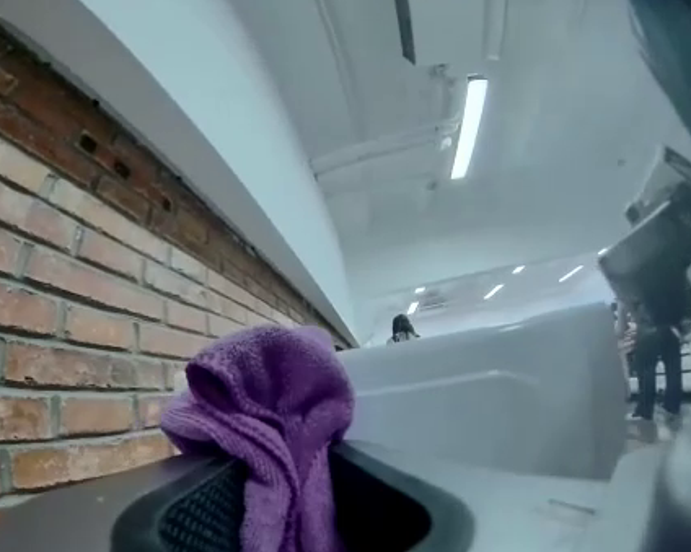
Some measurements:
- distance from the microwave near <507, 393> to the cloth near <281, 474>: 11.5 cm.
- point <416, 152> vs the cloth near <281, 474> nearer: The cloth near <281, 474>.
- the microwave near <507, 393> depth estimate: 11.1 cm.
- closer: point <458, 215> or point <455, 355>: Point <455, 355>.
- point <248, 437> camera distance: 7.3 cm.
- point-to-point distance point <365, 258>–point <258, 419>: 362.1 cm.
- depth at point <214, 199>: 53.1 cm.
